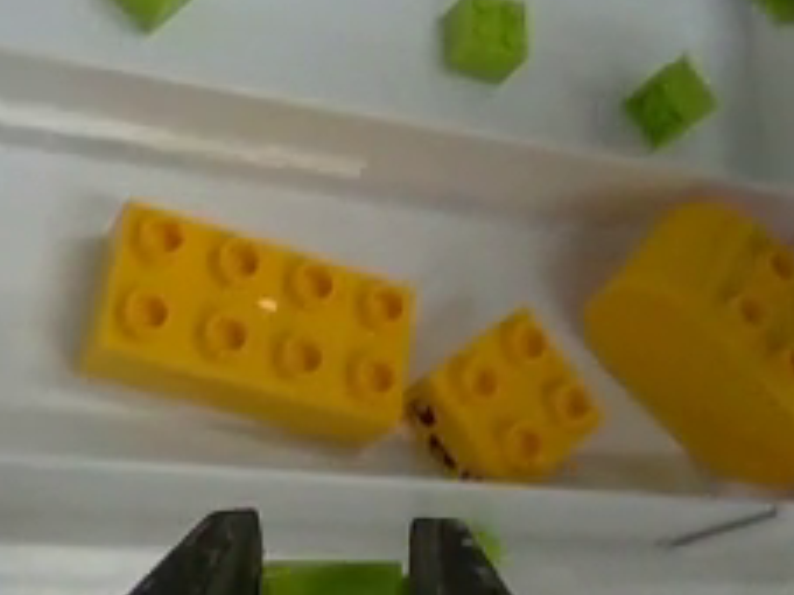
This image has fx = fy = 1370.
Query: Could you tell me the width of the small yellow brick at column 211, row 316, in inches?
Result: roughly 1.4 in
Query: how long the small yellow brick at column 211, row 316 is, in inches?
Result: roughly 2.5 in
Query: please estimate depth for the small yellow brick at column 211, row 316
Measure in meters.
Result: roughly 0.264 m
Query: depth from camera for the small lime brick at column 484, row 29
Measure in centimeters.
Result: roughly 32.4 cm
